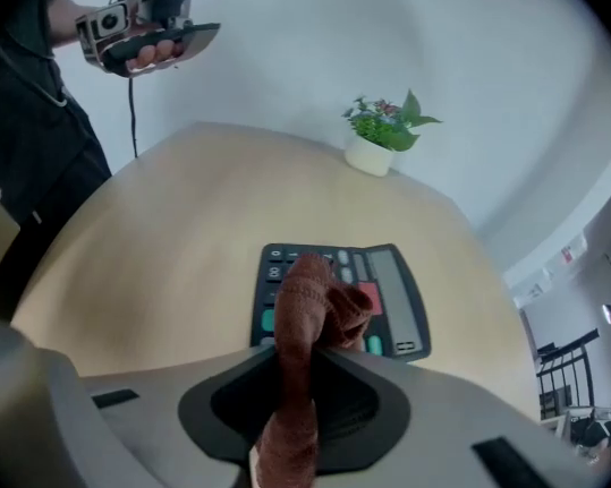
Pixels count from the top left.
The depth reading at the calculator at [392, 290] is 144 mm.
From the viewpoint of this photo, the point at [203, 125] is 403 mm away.
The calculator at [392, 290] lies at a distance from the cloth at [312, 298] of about 90 mm.
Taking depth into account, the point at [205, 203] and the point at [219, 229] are 55 mm apart.
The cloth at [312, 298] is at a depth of 96 mm.
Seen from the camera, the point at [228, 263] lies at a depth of 162 mm.
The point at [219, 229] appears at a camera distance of 186 mm.
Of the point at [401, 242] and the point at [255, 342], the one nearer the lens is the point at [255, 342].
